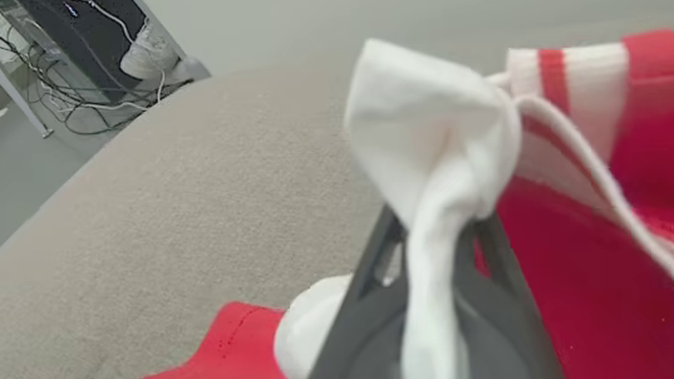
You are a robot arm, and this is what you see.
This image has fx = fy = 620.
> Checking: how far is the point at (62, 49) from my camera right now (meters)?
1.776m.
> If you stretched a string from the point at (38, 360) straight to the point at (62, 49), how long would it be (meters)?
1.535m.
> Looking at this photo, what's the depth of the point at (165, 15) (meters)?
1.127m.
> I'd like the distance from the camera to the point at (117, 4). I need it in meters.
1.690m.
